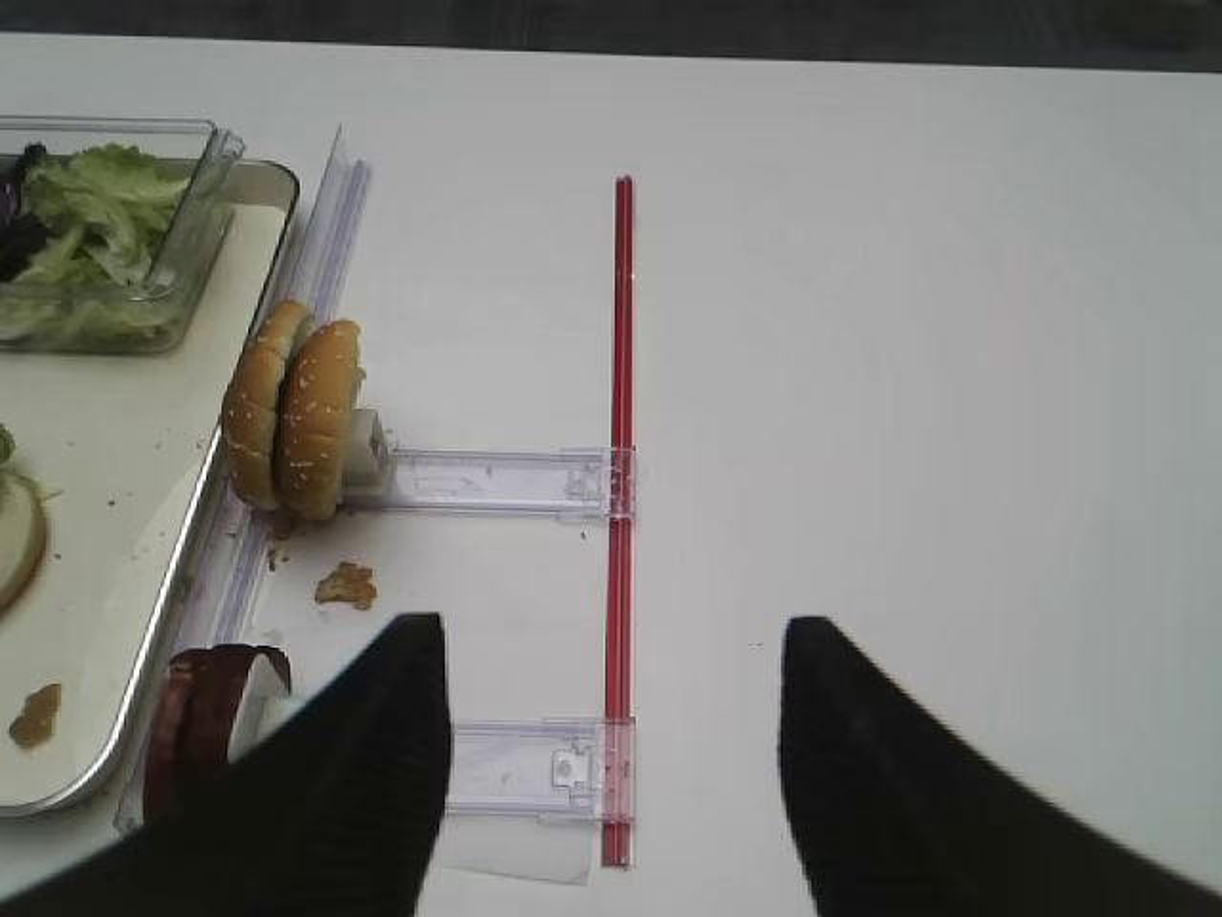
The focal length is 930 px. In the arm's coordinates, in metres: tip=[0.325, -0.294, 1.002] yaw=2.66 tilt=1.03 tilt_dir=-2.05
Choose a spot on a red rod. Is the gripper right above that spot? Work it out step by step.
Red rod: pixel (617, 841)
Spot straight below the gripper: below the image
Offset right in the image ≈ 0.003 m
Offset up in the image ≈ 0.035 m
Image right, in the arm's axes = (cos(yaw), sin(yaw)) = (cos(2.66), sin(2.66)) = (-0.886, 0.463)
Image up, in the arm's axes = (-sin(yaw), cos(yaw)) = (-0.463, -0.886)
Move = offset right * image right + offset up * image up = 0.003 * (-0.886, 0.463) + 0.035 * (-0.463, -0.886) = (-0.019, -0.030) m
New position = tip + move = (0.325, -0.294) + (-0.019, -0.030) = (0.306, -0.324) m
Distance to move = sqrt((-0.019)^2 + (-0.030)^2) = 0.036 m
Lined up (within 0.02 m)? 0.036 >= 0.02, so no
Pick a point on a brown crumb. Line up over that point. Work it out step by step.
Brown crumb: pixel (350, 583)
Spot straight below the gripper: below the image
Offset right in the image ≈ -0.115 m
Offset up in the image ≈ 0.140 m
Image right, in the arm's axes = (cos(yaw), sin(yaw)) = (cos(2.66), sin(2.66)) = (-0.886, 0.463)
Image up, in the arm's axes = (-sin(yaw), cos(yaw)) = (-0.463, -0.886)
Move = offset right * image right + offset up * image up = -0.115 * (-0.886, 0.463) + 0.140 * (-0.463, -0.886) = (0.037, -0.177) m
New position = tip + move = (0.325, -0.294) + (0.037, -0.177) = (0.362, -0.471) m
Distance to move = sqrt(0.037^2 + (-0.177)^2) = 0.181 m
Already lined up (within 0.02 m)? 0.181 >= 0.02, so no
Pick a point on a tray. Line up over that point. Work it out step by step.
Tray: pixel (117, 430)
Spot straight below the gripper: below the image
Offset right in the image ≈ -0.239 m
Offset up in the image ≈ 0.220 m
Image right, in the arm's axes = (cos(yaw), sin(yaw)) = (cos(2.66), sin(2.66)) = (-0.886, 0.463)
Image up, in the arm's axes = (-sin(yaw), cos(yaw)) = (-0.463, -0.886)
Move = offset right * image right + offset up * image up = -0.239 * (-0.886, 0.463) + 0.220 * (-0.463, -0.886) = (0.110, -0.306) m
New position = tip + move = (0.325, -0.294) + (0.110, -0.306) = (0.435, -0.600) m
Distance to move = sqrt(0.110^2 + (-0.306)^2) = 0.325 m
Already lined up (within 0.02 m)? 0.325 >= 0.02, so no
